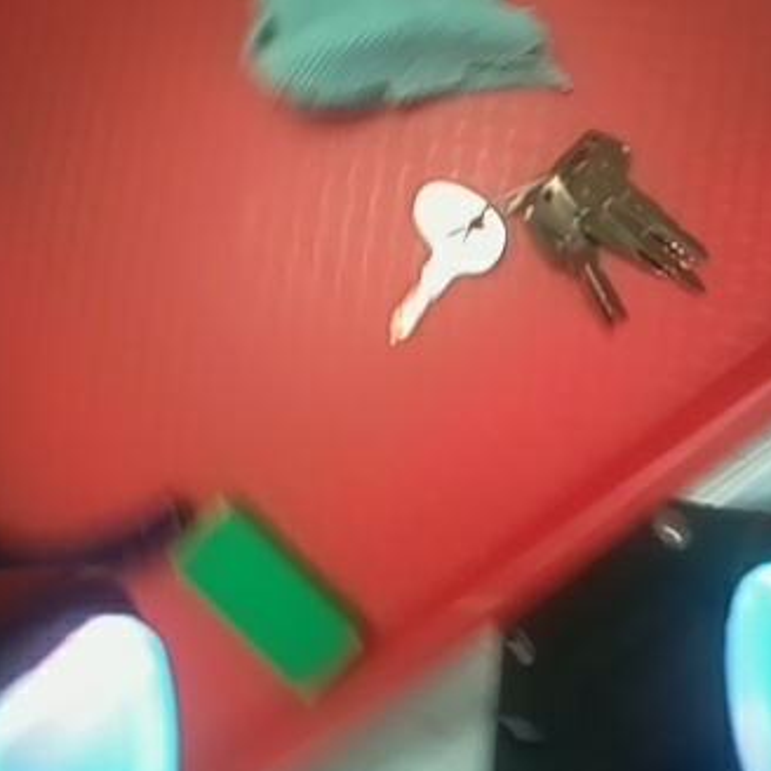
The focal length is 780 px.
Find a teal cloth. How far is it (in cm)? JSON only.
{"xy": [386, 10], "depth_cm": 26.1}
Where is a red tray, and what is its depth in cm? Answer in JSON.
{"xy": [27, 219], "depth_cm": 27.9}
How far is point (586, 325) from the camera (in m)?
0.261
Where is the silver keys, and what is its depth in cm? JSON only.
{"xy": [558, 236], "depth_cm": 26.2}
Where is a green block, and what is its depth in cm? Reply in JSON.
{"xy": [269, 588], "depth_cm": 26.0}
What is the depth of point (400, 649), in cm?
25.6
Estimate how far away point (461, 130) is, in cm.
26.5
